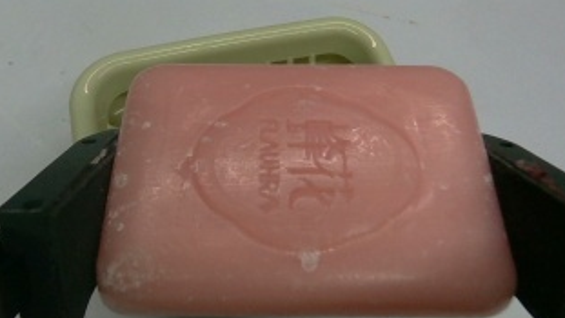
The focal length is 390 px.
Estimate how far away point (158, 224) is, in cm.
6.3
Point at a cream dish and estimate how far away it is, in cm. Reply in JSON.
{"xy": [229, 53], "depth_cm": 15.3}
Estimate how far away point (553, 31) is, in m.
0.213
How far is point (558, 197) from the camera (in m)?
0.062
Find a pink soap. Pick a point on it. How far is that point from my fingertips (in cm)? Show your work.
Where the fingertips would meet: at (286, 150), depth ≈ 11.2 cm
Pink soap: at (306, 189), depth ≈ 6.4 cm
Ahead = object depth - fingertip depth = 6.4 - 11.2 = -4.8 cm
Right of the fingertips ≈ -0.1 cm
Down from the fingertips ≈ 0.4 cm
Total distance = √(ahead² + right² + down²) = √((-4.8)² + (-0.1)² + 0.4²) = 4.8 cm
